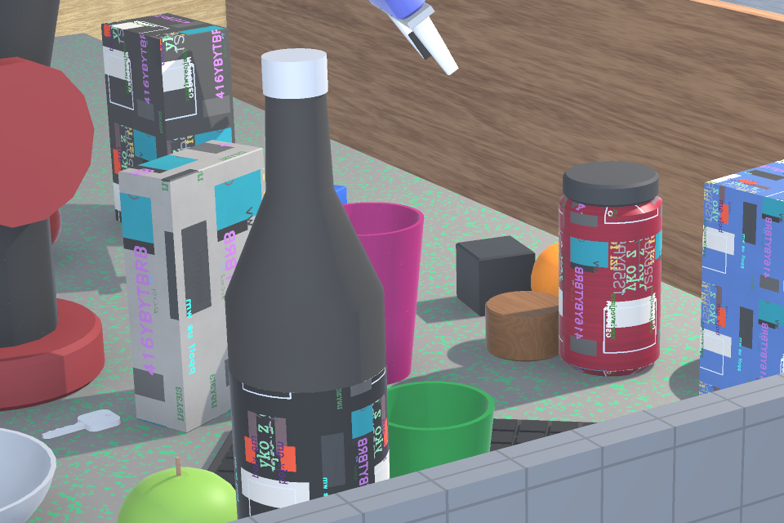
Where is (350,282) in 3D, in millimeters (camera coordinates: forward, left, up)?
(877, 19, -10)

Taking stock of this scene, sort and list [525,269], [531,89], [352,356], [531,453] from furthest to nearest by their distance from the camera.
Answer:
1. [531,89]
2. [525,269]
3. [352,356]
4. [531,453]

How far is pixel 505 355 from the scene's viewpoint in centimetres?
132.2

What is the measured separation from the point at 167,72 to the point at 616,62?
48.9 centimetres

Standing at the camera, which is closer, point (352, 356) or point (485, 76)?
point (352, 356)

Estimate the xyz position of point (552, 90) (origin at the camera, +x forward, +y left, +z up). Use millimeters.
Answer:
(1937, -164, 175)

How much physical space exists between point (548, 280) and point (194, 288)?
291mm

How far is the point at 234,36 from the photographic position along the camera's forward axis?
2585 millimetres

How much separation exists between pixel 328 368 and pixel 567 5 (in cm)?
107.4

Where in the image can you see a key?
(87, 423)

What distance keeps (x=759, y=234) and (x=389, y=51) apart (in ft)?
4.324

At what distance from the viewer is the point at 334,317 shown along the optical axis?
870mm

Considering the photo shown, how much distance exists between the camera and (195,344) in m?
1.209

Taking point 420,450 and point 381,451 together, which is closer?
point 381,451

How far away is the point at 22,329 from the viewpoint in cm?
127.8

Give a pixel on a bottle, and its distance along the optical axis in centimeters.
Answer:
[304, 315], 86.8 centimeters

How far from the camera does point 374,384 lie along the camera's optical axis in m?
0.897

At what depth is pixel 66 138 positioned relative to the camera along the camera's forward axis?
1.246 metres

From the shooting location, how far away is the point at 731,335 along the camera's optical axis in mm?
964
